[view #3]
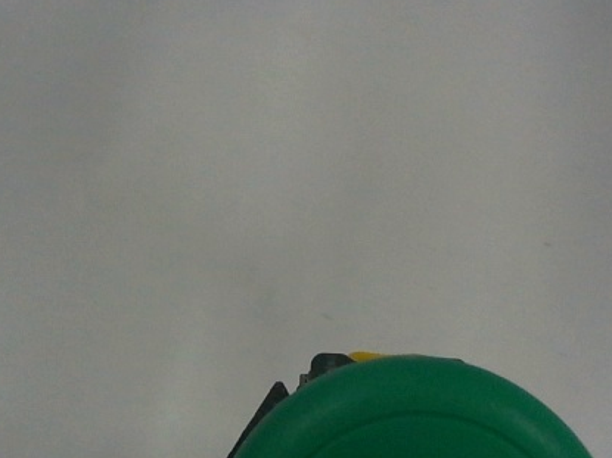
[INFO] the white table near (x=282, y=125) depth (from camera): 24.8 cm
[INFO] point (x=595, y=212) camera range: 24.2 cm
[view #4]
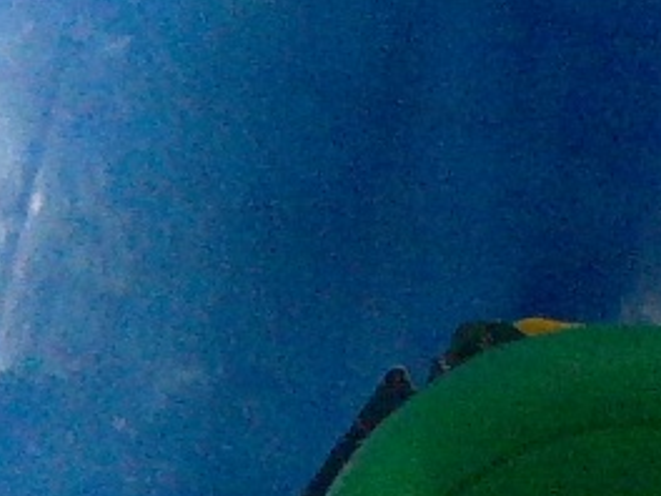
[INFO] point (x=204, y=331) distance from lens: 21.6 cm
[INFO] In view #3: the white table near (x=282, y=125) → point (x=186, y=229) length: 6.1 cm
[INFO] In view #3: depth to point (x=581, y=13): 29.9 cm
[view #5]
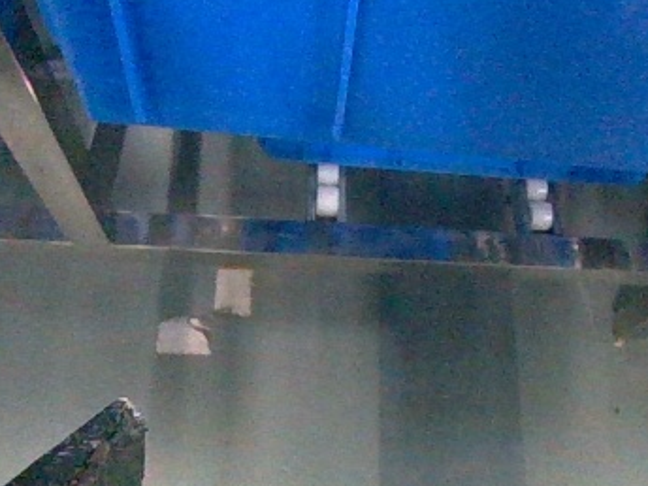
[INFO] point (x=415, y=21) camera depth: 22.6 cm
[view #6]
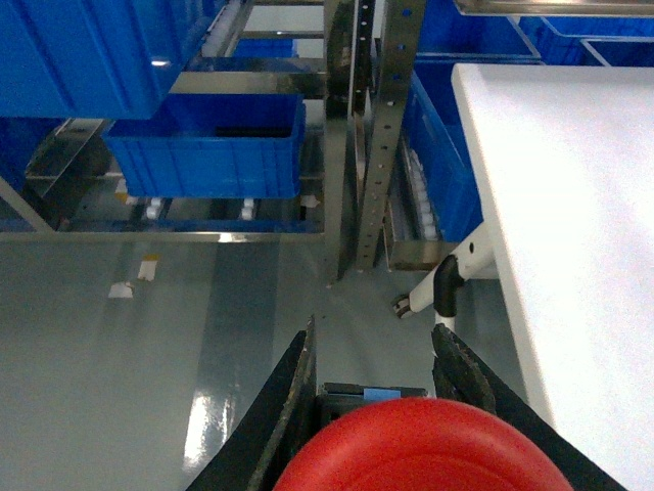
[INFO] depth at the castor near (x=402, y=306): 109.2 cm
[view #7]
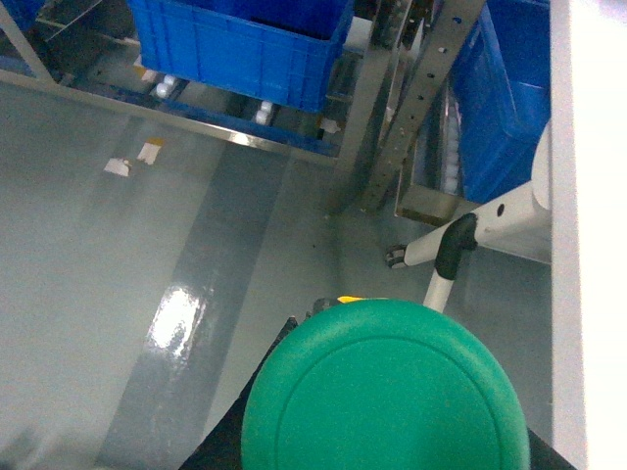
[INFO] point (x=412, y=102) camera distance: 70.6 cm
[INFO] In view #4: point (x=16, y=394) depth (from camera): 21.3 cm
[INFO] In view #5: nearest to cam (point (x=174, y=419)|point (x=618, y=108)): point (x=618, y=108)
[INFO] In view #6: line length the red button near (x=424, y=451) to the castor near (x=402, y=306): 105.3 cm
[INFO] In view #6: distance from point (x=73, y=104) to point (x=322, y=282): 81.1 cm
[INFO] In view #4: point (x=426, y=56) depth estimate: 22.6 cm
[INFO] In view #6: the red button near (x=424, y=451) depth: 5.7 cm
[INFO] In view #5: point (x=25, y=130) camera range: 55.5 cm
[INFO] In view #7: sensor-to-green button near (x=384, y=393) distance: 6.1 cm
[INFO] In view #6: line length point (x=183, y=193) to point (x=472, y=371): 100.6 cm
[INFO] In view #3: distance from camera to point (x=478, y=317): 21.5 cm
